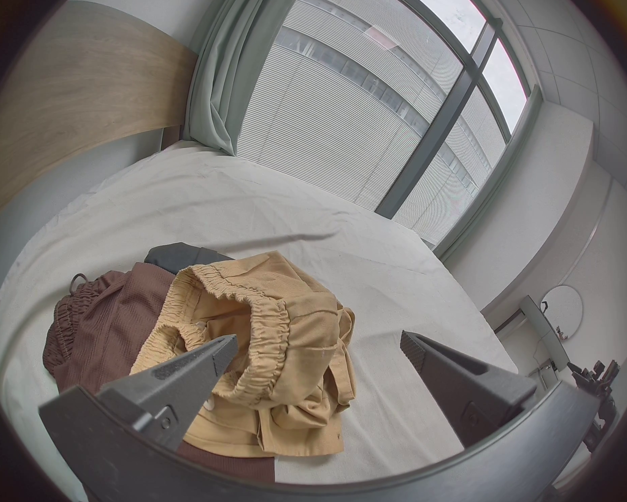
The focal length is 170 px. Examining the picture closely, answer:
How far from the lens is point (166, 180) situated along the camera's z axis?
41.1 cm

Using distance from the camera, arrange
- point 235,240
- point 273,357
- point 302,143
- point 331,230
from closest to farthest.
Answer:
1. point 273,357
2. point 235,240
3. point 331,230
4. point 302,143

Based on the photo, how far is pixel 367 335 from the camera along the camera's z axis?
0.35m

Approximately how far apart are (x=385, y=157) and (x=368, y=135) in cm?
23.6

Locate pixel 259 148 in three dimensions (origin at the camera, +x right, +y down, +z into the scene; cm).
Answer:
(-32.6, -61.9, 94.2)

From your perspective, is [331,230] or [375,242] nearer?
[331,230]

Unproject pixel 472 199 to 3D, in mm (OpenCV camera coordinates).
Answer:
(1781, -575, 1482)

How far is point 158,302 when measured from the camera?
6.35 inches

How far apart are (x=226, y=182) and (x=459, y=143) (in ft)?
5.90

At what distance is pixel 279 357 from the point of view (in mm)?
115

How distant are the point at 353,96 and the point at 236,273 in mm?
1232

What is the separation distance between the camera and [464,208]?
155.7cm

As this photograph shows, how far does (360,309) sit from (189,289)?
35.8cm

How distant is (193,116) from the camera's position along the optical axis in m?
0.62

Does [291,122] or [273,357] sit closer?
[273,357]

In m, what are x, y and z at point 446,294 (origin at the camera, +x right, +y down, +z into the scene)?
(0.692, 0.227, 0.758)

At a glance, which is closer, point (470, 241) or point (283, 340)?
point (283, 340)

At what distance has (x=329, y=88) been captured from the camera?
79.9cm

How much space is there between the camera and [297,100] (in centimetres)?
81.2

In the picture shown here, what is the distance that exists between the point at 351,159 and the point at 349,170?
2.95 inches

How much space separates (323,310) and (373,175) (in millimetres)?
1367

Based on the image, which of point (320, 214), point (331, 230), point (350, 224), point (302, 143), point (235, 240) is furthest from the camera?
point (302, 143)

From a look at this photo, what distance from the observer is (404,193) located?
4.274 ft
